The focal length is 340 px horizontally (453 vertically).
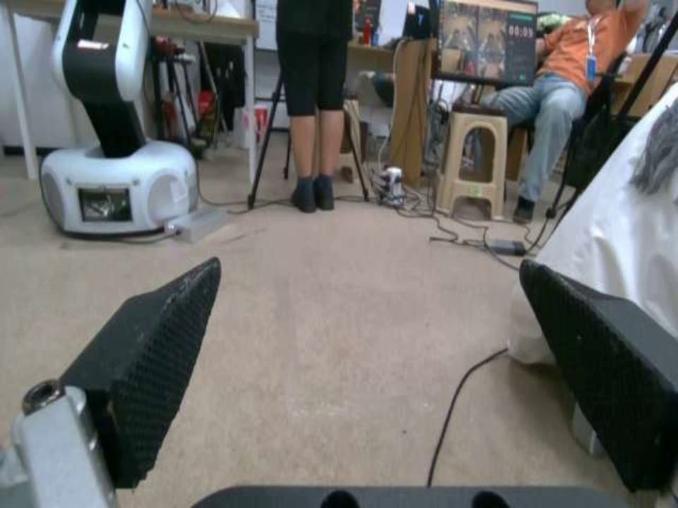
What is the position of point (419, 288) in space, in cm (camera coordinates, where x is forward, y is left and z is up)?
(112.1, -25.2, -8.5)

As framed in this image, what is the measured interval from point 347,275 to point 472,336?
413 mm

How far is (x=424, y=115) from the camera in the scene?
209.6 centimetres

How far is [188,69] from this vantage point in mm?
2314

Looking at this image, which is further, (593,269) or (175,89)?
(175,89)

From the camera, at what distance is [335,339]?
87.1cm

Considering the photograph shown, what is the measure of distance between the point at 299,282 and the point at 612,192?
2.596ft

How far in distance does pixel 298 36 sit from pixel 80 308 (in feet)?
3.518

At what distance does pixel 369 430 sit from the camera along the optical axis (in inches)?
25.71

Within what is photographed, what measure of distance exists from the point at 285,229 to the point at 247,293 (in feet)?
1.509

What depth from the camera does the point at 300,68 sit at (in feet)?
4.843

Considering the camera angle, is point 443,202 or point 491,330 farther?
point 443,202

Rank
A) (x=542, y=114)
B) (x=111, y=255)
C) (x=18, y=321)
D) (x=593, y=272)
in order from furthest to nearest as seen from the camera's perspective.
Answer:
(x=542, y=114), (x=111, y=255), (x=18, y=321), (x=593, y=272)

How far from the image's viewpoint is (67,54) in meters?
1.037

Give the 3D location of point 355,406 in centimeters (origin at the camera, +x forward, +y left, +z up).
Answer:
(69.9, -2.9, -23.2)

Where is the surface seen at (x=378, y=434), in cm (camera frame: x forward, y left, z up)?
(64.6, -6.9, -25.5)

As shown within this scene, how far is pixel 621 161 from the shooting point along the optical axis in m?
0.578

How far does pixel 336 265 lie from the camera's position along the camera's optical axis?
1.203 metres

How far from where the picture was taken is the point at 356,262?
4.065 ft

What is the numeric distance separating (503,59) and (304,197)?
1.096m

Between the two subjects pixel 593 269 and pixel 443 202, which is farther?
pixel 443 202

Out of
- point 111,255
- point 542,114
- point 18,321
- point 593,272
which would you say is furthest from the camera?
point 542,114

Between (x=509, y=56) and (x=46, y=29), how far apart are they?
8.381ft
